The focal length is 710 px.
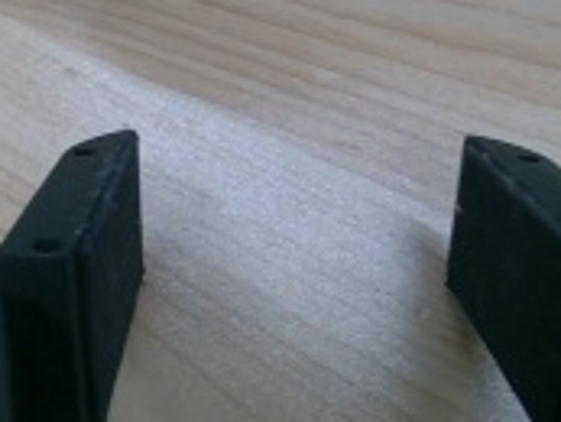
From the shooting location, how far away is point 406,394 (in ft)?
0.338

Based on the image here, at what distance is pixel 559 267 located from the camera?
0.073m

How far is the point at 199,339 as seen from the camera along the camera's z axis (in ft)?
0.343

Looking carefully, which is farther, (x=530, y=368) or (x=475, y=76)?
(x=475, y=76)

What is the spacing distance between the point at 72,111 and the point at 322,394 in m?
0.062

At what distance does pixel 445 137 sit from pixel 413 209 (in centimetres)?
1.5

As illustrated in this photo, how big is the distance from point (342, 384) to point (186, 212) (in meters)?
0.035

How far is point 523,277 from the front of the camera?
0.080 meters

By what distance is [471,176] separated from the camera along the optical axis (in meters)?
0.090

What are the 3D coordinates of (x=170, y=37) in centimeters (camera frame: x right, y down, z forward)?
(-2.0, -3.2, 12.7)

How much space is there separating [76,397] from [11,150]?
0.191 feet

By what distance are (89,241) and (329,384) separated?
0.047 metres

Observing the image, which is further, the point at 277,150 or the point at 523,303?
the point at 277,150

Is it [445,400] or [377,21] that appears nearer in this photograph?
[445,400]

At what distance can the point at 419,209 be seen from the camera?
0.115 m

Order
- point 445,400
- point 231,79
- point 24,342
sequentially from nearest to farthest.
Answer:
point 24,342 → point 445,400 → point 231,79

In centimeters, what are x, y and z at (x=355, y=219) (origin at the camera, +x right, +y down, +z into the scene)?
(1.2, 0.1, 11.4)

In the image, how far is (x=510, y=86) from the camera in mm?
126

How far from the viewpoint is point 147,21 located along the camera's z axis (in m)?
0.128

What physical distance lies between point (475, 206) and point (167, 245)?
0.047 meters

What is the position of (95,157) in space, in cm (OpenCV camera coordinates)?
(-2.3, -0.7, 8.7)

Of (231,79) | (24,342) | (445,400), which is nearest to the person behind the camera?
(24,342)

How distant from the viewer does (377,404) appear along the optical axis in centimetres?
10.2
